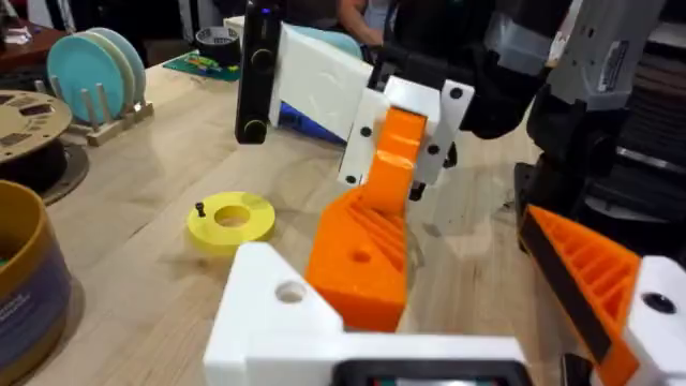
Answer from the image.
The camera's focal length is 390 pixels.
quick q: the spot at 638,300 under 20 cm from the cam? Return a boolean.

True

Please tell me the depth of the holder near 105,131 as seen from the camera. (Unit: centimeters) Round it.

Close to 53 cm.

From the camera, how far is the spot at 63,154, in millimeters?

It's 473 mm away.

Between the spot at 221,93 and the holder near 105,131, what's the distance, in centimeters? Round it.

Close to 23 cm.

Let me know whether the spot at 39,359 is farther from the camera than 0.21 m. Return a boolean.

True

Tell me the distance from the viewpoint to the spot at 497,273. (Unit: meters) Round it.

Its depth is about 0.40 m.

